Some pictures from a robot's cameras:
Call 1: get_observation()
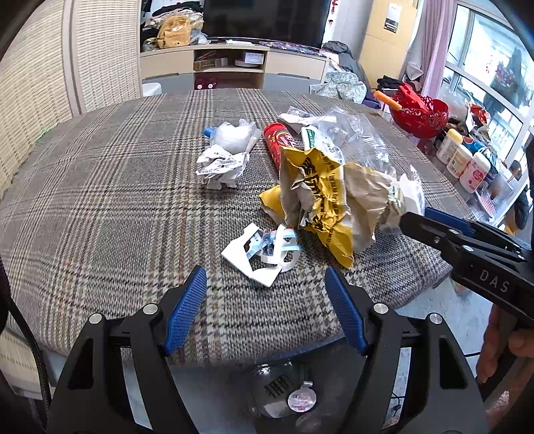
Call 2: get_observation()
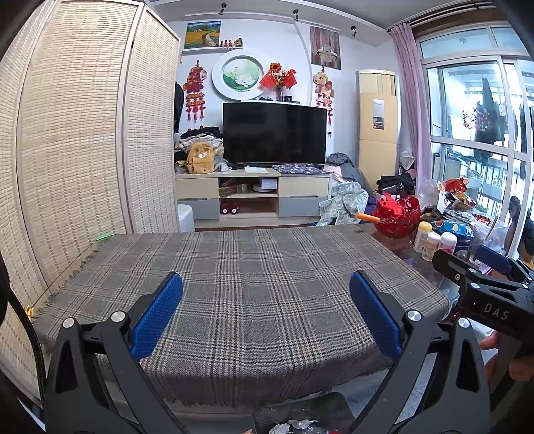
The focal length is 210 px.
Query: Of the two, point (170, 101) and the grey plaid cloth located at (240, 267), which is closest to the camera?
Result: The grey plaid cloth located at (240, 267)
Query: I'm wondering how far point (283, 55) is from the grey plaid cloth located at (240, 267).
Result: 230.8 centimeters
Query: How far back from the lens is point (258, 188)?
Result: 178.0 centimeters
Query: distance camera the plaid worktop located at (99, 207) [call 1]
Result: 16.6 centimeters
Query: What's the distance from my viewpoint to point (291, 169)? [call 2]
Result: 182.4 centimeters
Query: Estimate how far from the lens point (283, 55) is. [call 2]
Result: 178.1 centimeters
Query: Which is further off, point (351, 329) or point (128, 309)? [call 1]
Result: Point (128, 309)
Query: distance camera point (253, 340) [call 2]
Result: 29.3 centimeters
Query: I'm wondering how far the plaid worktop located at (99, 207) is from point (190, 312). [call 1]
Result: 17.0 centimeters
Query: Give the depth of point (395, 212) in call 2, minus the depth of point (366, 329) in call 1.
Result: 59.4 centimeters
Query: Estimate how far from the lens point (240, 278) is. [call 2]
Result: 45.8 centimeters
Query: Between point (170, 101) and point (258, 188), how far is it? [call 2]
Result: 104.1 centimeters
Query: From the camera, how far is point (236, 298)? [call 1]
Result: 13.7 centimeters
